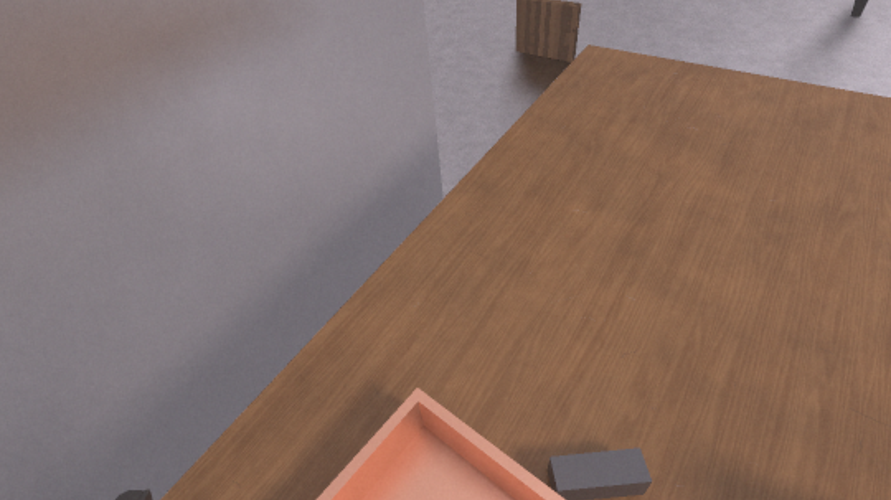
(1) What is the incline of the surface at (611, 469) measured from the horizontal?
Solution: 0 degrees
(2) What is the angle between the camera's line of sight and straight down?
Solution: 43 degrees
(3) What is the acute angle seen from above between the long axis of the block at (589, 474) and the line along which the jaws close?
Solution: 5 degrees
